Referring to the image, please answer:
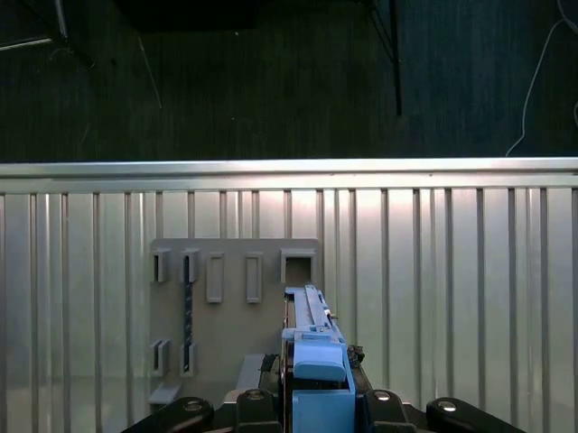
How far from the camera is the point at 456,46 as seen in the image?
49.91 inches

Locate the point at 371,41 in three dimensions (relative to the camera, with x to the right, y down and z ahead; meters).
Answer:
(0.293, -0.636, 1.262)

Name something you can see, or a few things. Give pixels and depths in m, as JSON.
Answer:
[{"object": "stand", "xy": [234, 299], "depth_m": 0.427}]

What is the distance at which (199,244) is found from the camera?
0.431m

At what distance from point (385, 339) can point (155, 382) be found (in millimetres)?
284

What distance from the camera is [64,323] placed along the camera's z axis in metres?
0.439

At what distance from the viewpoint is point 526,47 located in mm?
1274

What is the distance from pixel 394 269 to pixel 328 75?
1.002 metres

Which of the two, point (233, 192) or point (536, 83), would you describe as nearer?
point (233, 192)

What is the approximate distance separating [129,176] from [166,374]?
24.5cm

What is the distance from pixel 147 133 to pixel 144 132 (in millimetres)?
13

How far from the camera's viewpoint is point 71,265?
0.438 m

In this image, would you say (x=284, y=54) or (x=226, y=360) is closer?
(x=226, y=360)

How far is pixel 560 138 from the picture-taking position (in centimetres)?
126.6

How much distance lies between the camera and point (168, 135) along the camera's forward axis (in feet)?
4.146

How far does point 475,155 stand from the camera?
4.137ft

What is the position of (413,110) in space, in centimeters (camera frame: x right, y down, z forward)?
(44.0, -39.1, 126.1)
